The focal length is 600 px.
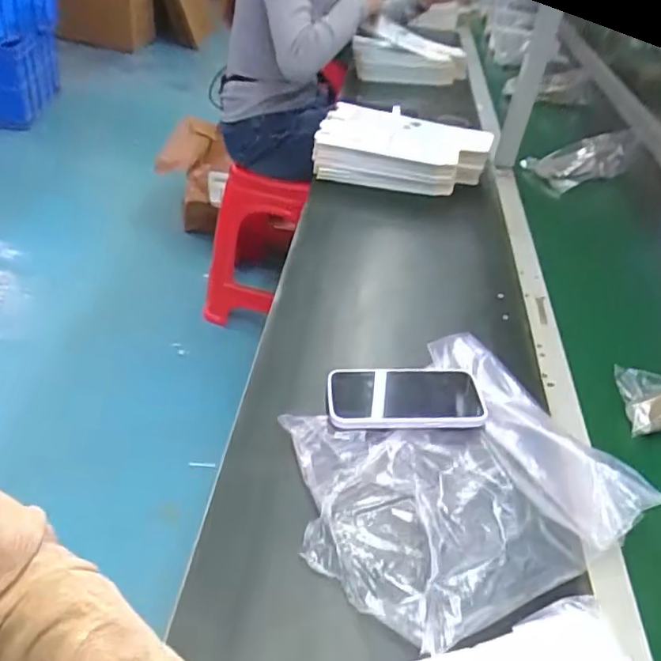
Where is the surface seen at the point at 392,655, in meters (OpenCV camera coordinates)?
(0.042, 0.218, 0.403)

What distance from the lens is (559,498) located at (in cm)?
50.4

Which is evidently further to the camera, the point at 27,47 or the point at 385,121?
the point at 27,47

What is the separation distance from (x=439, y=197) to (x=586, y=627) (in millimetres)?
670

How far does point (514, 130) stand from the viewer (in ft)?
3.299

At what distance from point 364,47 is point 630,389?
95.1cm

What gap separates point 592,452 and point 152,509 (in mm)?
1240

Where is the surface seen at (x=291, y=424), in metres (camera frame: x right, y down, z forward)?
(-0.036, 0.086, 0.551)

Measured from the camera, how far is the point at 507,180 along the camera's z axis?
101.3 cm

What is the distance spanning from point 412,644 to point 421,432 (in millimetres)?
195

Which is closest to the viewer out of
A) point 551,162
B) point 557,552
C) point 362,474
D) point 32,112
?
point 557,552

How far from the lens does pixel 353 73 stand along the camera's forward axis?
137.4 centimetres

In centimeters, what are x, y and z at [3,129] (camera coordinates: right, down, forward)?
(-129.7, -79.8, 238.5)

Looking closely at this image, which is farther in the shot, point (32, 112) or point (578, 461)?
point (32, 112)

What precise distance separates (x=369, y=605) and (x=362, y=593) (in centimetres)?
1.0

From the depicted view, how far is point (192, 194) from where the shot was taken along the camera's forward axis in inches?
80.68

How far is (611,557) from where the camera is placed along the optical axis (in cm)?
45.2

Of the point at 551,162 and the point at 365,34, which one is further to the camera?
the point at 365,34

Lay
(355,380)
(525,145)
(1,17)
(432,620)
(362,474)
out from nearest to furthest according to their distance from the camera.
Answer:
(432,620) < (362,474) < (355,380) < (525,145) < (1,17)

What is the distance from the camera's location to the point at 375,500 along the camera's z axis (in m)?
0.502

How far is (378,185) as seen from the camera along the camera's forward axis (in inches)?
36.91

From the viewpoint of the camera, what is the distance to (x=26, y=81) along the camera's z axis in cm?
217.9

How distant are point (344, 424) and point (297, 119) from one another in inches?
39.57
